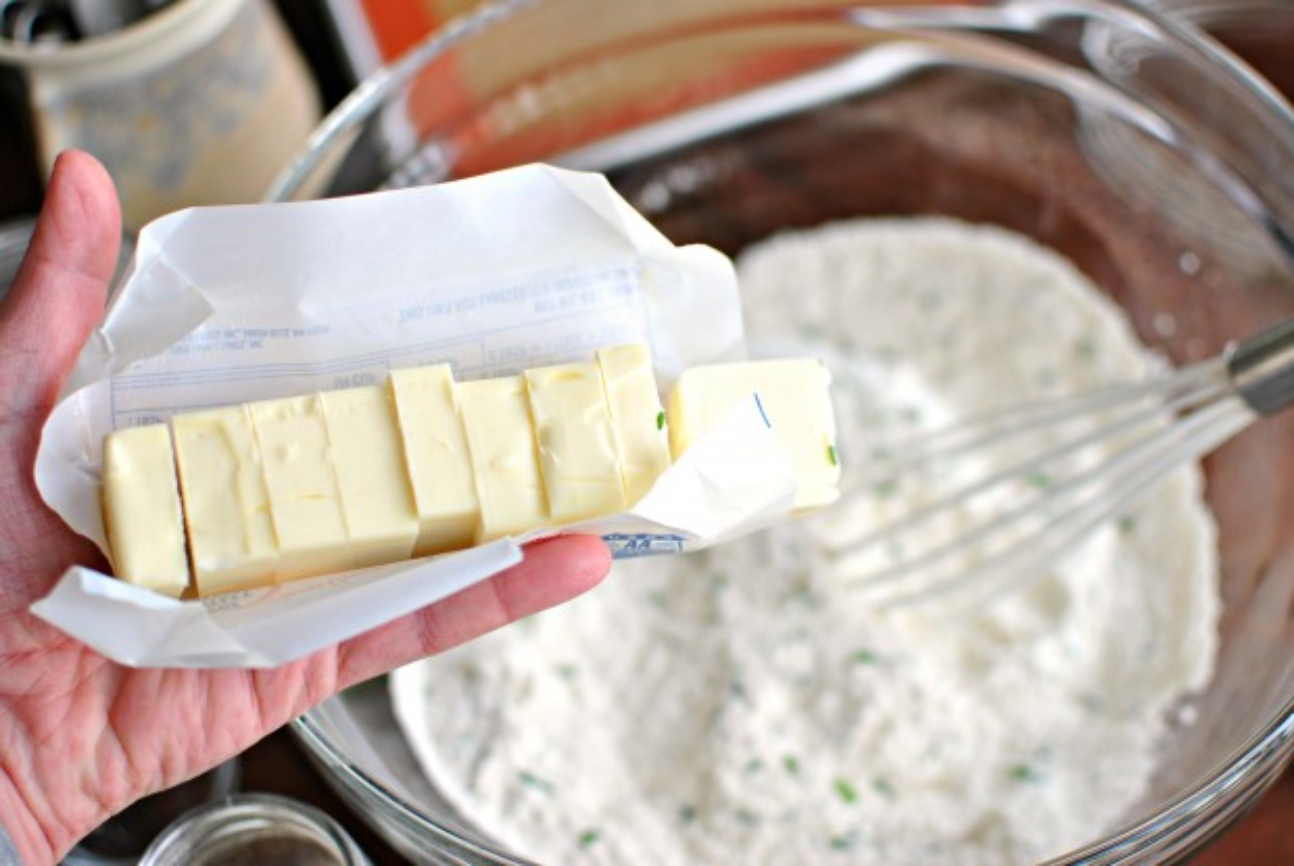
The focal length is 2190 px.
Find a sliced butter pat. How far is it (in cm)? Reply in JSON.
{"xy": [224, 499], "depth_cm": 37.0}
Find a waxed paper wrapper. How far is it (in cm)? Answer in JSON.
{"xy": [364, 328], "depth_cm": 39.9}
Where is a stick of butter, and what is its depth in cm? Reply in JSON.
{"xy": [424, 464], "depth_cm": 37.3}
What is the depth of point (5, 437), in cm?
38.6
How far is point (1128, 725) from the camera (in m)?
0.45
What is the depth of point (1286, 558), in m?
0.46
